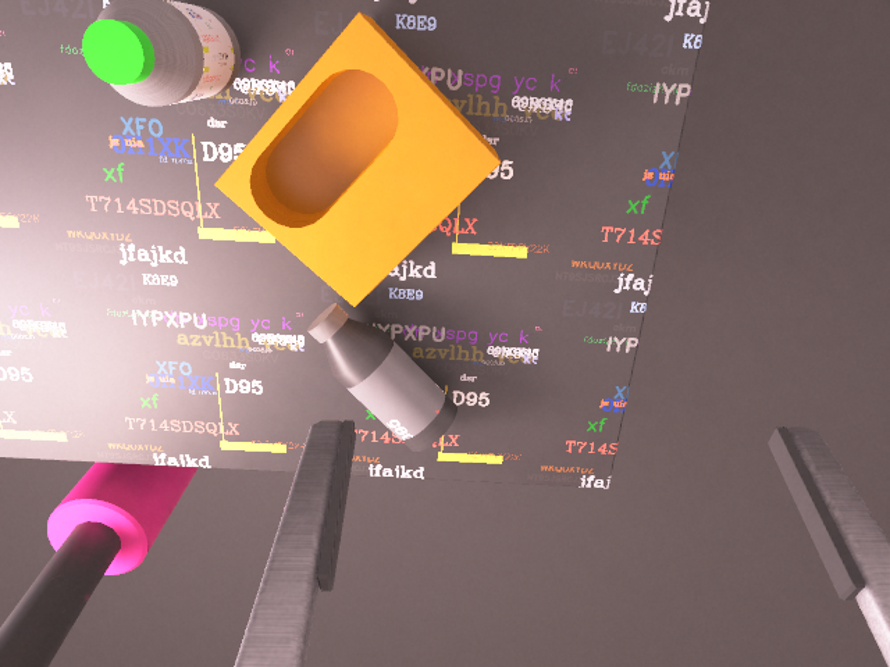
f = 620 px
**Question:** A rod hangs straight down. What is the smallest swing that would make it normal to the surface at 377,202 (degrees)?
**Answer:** 0 degrees

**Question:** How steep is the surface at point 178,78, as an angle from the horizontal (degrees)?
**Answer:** 57 degrees

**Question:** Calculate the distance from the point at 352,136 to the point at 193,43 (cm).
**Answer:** 11cm

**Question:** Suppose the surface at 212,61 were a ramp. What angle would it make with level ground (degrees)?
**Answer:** 90 degrees

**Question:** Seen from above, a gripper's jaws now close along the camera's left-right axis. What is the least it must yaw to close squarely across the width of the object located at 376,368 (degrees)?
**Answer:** 41 degrees

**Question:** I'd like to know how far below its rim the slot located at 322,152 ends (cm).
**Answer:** 4cm

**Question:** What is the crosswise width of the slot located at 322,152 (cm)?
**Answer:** 5cm

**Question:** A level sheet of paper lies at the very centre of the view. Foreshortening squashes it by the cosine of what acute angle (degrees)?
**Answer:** 24 degrees

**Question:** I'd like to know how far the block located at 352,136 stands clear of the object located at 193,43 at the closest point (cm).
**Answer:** 4cm

